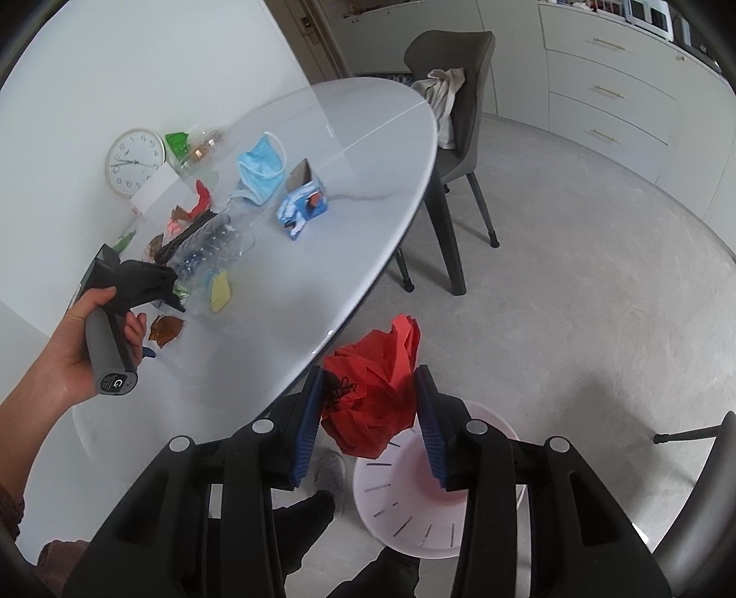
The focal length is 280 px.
viewer distance to the white slotted bin at (414, 506)	17.4 inches
distance to pixel (574, 153) minus distance to pixel (330, 155)	31.3 inches
camera depth of the white oval table at (321, 258)	11.5 inches
pixel (311, 410) distance from lens	3.5 inches
